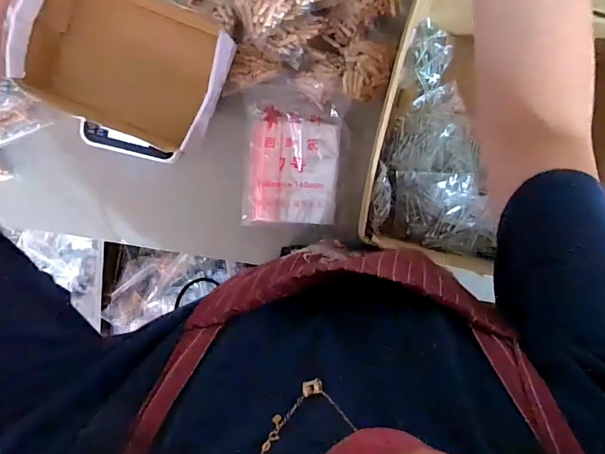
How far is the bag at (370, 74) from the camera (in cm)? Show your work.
Edge pixels: (366, 40), (366, 100)
Actual size ≈ 8.0 cm
Size in pixels = 100 − 40 = 60 px
Focal length ≈ 410 px
Distance = focal length × actual size / size in pixels = 410 × 8.0 / 60 = 54.7 cm
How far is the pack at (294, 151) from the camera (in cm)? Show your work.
Edge pixels: (293, 78), (293, 224)
Actual size ≈ 20.5 cm
Size in pixels = 224 − 78 = 146 px
Distance = focal length × actual size / size in pixels = 410 × 20.5 / 146 = 57.6 cm
